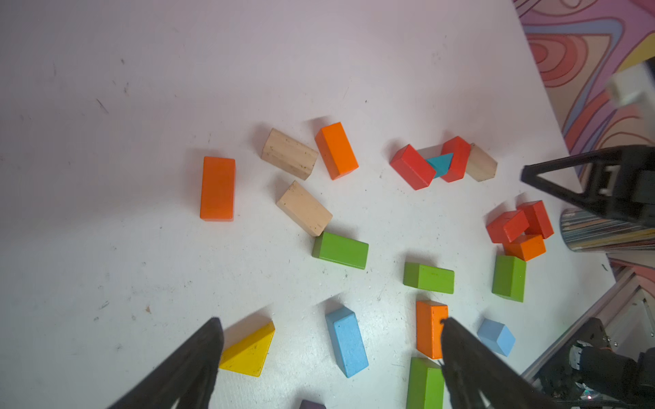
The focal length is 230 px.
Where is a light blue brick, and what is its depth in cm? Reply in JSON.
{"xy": [342, 320], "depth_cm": 25.5}
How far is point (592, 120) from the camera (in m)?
0.519
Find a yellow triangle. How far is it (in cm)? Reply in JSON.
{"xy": [244, 357], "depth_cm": 21.7}
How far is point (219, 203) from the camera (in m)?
0.229
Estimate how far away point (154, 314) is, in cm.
22.1
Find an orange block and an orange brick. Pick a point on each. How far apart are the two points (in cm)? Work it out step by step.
Orange block: at (335, 149), depth ~ 28.7 cm
Orange brick: at (431, 311), depth ~ 29.6 cm
Offset across the image ~ 23.0 cm
Depth offset = 29.6 - 28.7 = 0.9 cm
Total distance = sqrt(offset across the image**2 + depth offset**2) = sqrt(23.0**2 + 0.9**2) = 23.0 cm
